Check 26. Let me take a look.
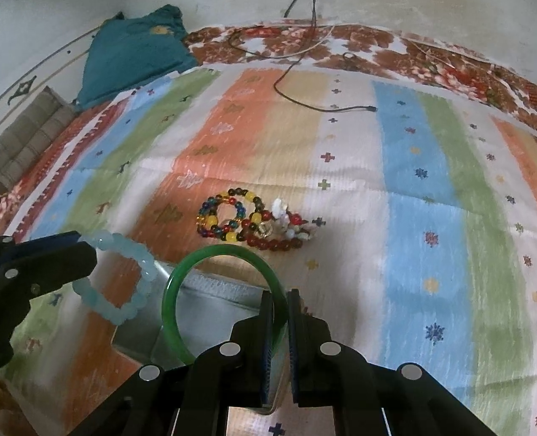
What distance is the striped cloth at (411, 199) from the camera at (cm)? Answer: 30.1
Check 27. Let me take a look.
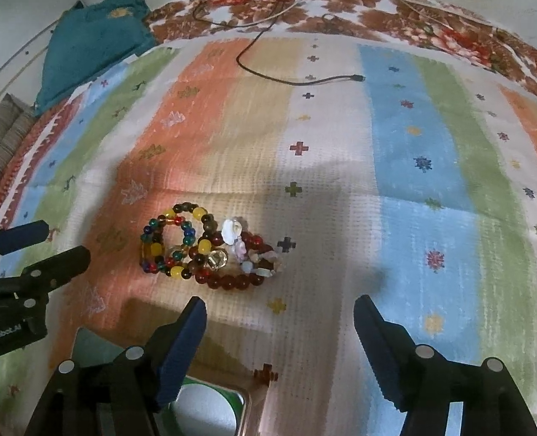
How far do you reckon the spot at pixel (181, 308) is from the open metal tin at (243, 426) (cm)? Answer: 12.6
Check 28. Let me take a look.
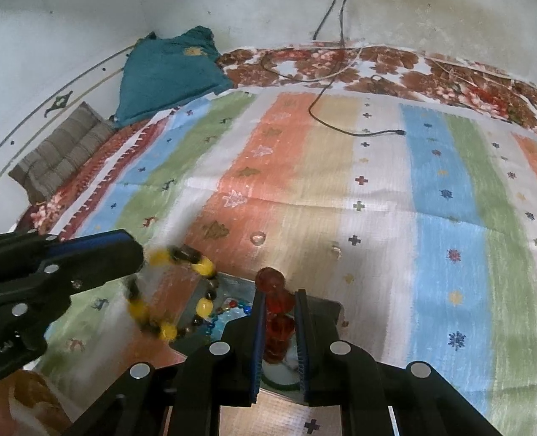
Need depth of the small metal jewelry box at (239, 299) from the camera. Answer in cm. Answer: 27.1
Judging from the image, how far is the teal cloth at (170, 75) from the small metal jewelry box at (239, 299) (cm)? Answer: 80.6
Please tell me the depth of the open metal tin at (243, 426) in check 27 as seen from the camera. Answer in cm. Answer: 10.6
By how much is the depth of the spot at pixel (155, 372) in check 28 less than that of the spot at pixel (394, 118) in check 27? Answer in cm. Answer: 22.9
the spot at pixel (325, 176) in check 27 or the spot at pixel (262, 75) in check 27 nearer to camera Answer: spot at pixel (325, 176) in check 27
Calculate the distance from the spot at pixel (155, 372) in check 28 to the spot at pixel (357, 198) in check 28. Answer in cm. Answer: 34.9
